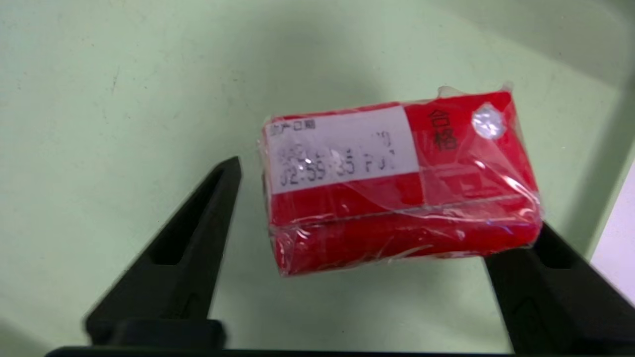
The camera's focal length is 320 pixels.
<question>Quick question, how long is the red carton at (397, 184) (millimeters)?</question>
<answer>46 mm or so.</answer>
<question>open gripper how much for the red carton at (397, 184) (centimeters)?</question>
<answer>Just about 2.8 cm.</answer>
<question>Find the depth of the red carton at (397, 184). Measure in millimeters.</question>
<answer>The depth is 53 mm.</answer>
